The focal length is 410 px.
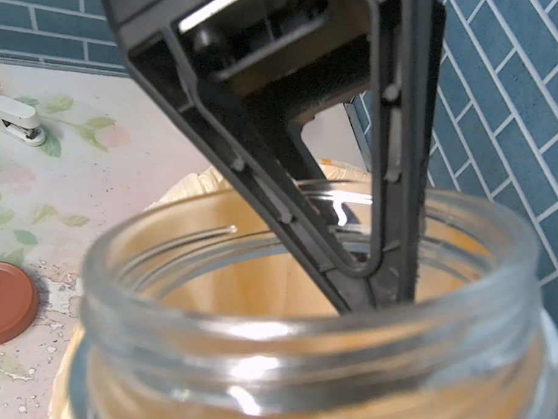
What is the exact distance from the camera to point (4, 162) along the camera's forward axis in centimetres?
54.2

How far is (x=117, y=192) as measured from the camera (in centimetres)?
57.0

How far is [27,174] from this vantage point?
0.54m

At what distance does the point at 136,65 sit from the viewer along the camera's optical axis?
0.291ft

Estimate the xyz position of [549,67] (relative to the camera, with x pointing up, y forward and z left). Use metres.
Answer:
(0.149, 0.459, -0.308)

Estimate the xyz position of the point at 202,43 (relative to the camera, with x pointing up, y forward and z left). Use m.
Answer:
(0.030, 0.086, 0.015)

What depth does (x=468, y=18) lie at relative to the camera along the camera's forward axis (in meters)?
0.57

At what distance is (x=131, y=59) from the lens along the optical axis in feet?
0.29

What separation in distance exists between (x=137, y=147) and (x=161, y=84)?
1.832 ft

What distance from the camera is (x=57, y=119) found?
59.9cm

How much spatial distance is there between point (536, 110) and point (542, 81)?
0.03 metres

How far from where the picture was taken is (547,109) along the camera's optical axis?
45.9 centimetres

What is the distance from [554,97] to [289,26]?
1.586 feet

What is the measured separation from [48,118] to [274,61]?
59.2 centimetres

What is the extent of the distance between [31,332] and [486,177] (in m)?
0.57

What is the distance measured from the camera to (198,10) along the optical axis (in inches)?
3.29

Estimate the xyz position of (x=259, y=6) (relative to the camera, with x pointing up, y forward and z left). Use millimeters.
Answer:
(36, 84, 3)
